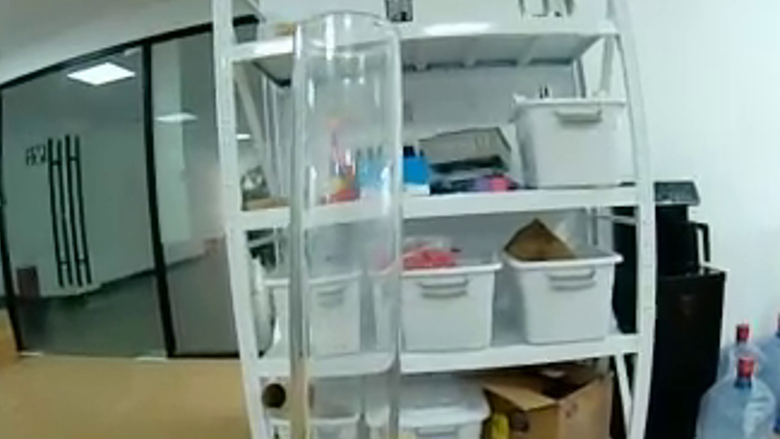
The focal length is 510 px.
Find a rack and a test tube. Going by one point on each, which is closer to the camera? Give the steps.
Rack: at (582, 51), depth ≈ 143.2 cm
Test tube: at (349, 106), depth ≈ 9.4 cm
Depths: 9.4 < 143.2
Closer to the camera: test tube
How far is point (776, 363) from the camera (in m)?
1.39
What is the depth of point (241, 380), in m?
2.90
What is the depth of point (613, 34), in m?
1.16
